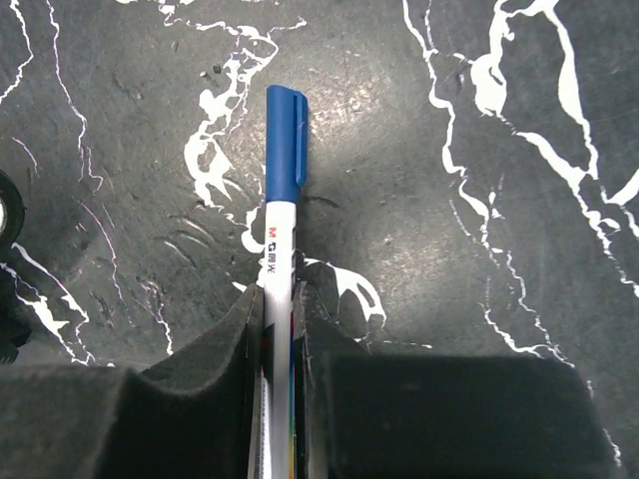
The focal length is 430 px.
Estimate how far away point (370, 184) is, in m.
0.161
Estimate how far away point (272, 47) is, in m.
0.154
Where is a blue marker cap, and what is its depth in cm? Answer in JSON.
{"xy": [285, 100], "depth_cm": 14.5}
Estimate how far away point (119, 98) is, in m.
0.160
